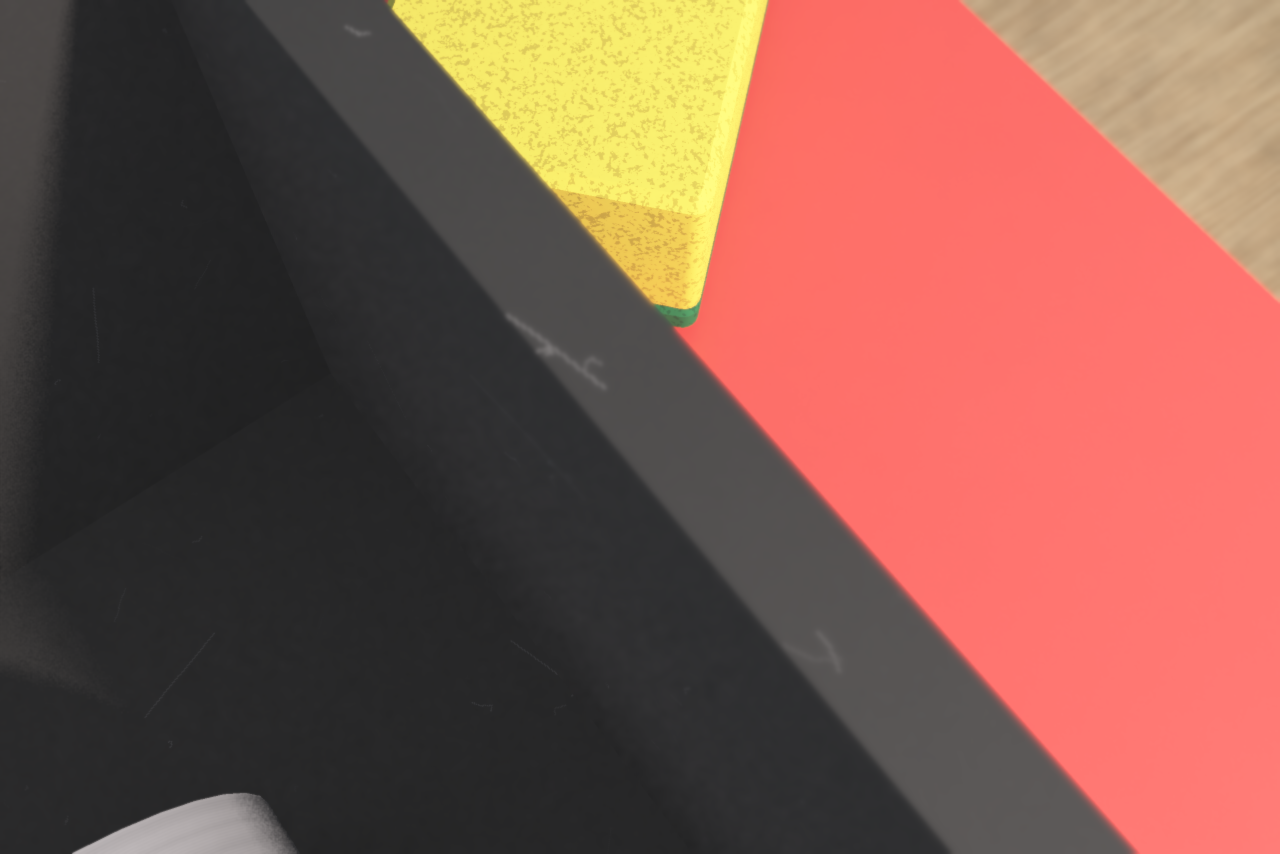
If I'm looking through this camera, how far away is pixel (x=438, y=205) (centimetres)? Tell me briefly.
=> Maybe 10.6 centimetres.
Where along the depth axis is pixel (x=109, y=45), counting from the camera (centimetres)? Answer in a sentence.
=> It's roughly 14.5 centimetres from the lens.
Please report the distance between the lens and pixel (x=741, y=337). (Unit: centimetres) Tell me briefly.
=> Around 23.8 centimetres.
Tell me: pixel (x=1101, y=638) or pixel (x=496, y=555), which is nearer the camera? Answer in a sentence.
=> Pixel (x=496, y=555) is closest.
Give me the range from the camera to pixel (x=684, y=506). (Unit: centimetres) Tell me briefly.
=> Depth: 9.5 centimetres.
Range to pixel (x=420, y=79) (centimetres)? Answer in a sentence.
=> It's roughly 11.1 centimetres from the lens.
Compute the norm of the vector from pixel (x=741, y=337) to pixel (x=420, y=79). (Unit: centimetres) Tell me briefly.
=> Looks like 13.3 centimetres.
